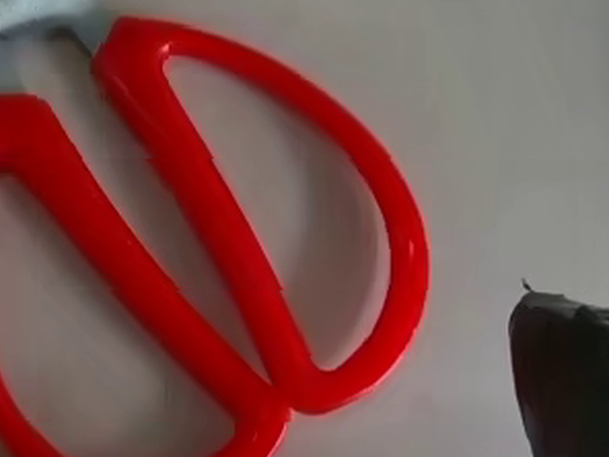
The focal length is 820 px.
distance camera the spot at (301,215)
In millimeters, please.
approx. 151 mm
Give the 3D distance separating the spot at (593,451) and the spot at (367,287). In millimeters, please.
approx. 73 mm
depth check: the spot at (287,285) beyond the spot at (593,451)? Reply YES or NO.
YES
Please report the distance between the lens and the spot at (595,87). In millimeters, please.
approx. 187 mm
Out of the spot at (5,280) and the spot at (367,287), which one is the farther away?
the spot at (367,287)
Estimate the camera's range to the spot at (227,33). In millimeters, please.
approx. 150 mm
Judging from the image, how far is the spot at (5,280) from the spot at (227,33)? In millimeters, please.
approx. 61 mm
